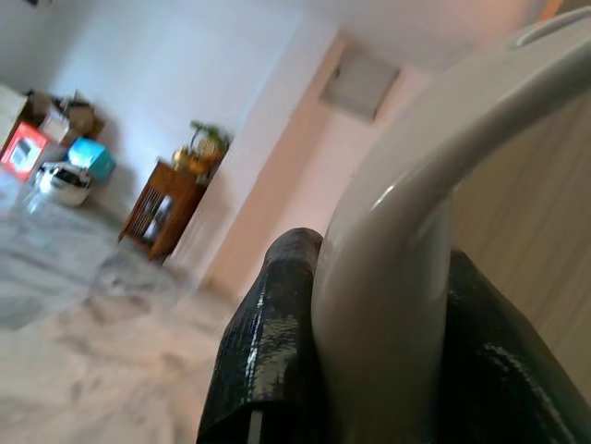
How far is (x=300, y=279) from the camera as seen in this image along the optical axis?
0.067 metres

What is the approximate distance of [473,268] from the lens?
0.068 meters

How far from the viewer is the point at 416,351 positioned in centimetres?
5.7

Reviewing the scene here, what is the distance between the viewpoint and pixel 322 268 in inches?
2.33

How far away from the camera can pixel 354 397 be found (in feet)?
0.192

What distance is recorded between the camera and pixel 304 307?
0.062 metres

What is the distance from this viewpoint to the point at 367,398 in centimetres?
5.8

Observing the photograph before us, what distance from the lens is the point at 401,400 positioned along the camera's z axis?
0.191ft

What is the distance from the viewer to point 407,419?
0.194 ft
